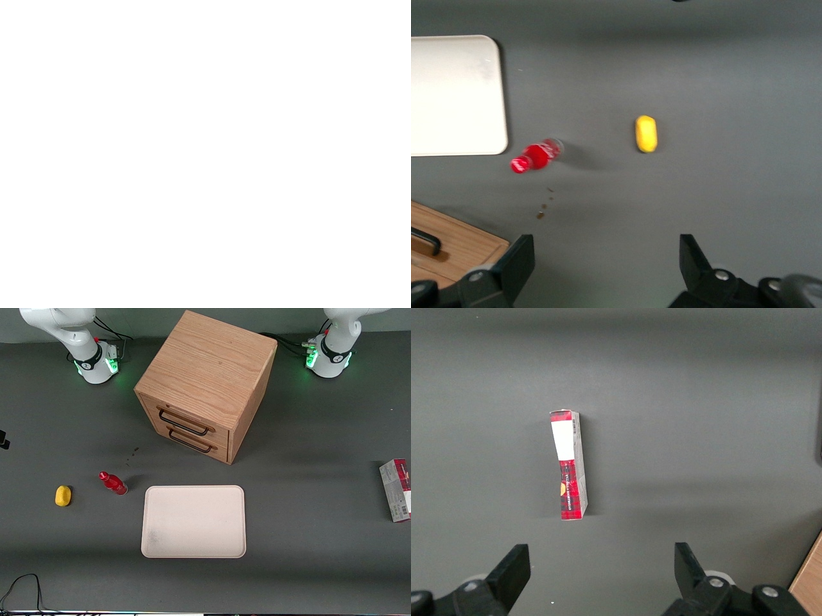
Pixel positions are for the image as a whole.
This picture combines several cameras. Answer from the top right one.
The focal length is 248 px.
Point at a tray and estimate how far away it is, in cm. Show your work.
Position in the image: (455, 95)
Opposite edges: (457, 36), (459, 154)
Size in the image = √((459 − 457)² + (154 − 36)²) = 118 px
True size ≈ 27.1 cm
Depth = focal length × true size ÷ size in the image = 248 × 27.1 ÷ 118 = 57.0 cm
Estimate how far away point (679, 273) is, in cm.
64.1
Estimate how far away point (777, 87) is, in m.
0.557
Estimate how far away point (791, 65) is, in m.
0.549
